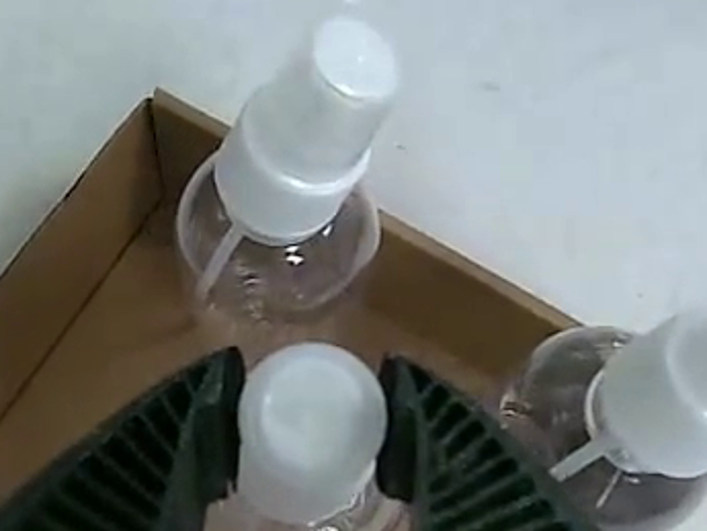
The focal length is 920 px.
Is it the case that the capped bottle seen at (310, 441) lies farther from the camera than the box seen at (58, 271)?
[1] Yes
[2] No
2
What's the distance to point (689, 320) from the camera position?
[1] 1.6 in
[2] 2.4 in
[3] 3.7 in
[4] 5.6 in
4
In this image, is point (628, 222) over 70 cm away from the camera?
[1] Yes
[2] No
2
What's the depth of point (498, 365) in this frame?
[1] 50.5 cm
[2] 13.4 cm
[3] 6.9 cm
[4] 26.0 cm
4
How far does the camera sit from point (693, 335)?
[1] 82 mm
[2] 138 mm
2
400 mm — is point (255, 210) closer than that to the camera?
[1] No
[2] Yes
2
